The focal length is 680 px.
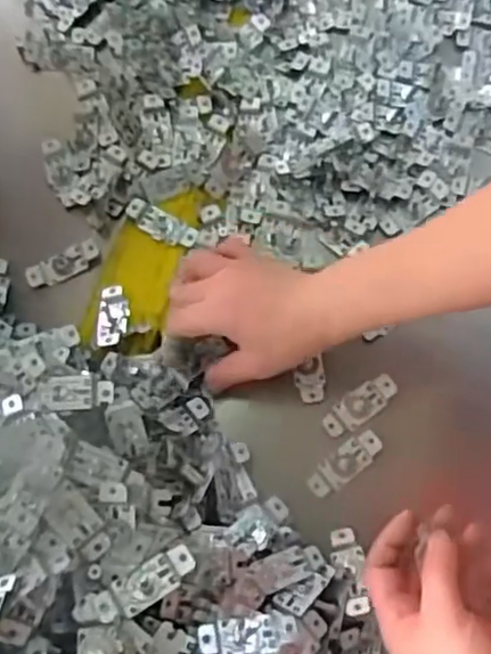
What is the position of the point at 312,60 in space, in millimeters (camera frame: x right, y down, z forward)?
(62, -243, 637)

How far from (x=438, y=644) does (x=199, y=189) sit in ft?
1.327

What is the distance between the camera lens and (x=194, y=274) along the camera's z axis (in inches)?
20.65

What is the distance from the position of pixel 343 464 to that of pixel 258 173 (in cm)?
26.1

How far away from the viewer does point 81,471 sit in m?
0.455

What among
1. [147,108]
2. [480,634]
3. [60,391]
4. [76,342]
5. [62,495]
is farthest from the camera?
[147,108]

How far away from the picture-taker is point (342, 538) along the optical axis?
20.04 inches

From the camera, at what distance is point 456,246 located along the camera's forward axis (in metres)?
0.430

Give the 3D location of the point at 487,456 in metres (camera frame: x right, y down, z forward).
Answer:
(0.205, 0.110, 0.564)

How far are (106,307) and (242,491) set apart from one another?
7.44 inches

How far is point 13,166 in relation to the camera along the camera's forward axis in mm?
634

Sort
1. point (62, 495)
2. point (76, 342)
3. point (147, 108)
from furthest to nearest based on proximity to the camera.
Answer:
1. point (147, 108)
2. point (76, 342)
3. point (62, 495)

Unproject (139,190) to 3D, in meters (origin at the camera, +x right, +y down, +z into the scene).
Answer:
(-0.092, -0.117, 0.601)

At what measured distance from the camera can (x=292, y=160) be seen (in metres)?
0.599

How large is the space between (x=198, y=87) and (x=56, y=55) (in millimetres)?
142

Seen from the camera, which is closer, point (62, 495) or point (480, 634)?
point (480, 634)

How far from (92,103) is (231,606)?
45.1cm

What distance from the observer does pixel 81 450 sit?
458 mm

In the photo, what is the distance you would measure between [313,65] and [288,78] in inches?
1.02

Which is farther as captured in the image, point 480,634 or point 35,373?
point 35,373

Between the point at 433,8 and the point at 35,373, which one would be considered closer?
the point at 35,373

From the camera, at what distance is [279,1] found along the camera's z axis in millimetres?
653

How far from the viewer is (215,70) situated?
62.3 cm
